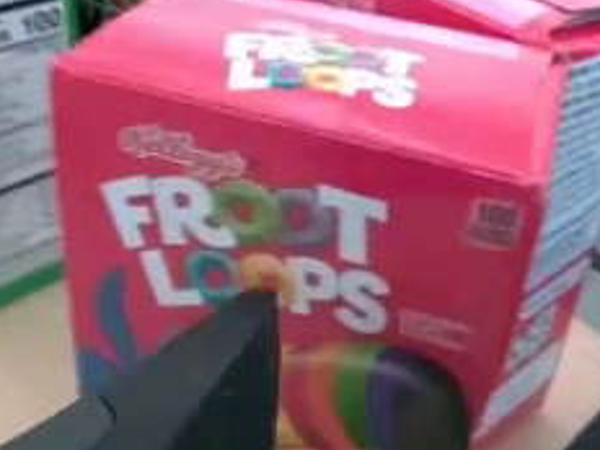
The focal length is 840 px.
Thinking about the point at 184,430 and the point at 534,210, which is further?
the point at 534,210

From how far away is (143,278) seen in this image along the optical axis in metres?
0.133

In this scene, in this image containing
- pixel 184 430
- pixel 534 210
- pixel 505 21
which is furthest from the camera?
pixel 505 21

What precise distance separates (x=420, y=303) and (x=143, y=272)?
4.3cm

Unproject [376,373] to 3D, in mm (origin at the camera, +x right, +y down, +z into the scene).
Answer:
(12, 22, 127)

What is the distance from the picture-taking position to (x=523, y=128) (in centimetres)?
11.1

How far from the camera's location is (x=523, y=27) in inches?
5.51

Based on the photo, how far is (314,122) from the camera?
0.109 m

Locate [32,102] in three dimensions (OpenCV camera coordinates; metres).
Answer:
(-0.069, -0.032, 0.222)

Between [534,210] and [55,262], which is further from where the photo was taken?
[55,262]

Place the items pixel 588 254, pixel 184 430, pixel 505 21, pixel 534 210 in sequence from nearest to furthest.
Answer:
pixel 184 430 < pixel 534 210 < pixel 505 21 < pixel 588 254

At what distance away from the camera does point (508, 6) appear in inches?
5.76

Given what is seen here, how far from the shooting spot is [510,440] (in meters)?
0.192

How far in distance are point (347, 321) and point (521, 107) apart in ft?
0.132

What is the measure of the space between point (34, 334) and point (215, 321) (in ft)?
0.519

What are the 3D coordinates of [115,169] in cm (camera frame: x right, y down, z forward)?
(-2.6, -0.8, 12.3)

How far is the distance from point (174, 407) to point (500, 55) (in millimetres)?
79

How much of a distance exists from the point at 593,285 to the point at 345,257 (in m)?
1.723

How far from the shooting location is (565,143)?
150mm

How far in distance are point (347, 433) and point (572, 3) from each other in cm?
8.7

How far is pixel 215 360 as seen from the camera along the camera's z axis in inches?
3.26

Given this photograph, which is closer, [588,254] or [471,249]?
[471,249]

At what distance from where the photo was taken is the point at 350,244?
116 mm
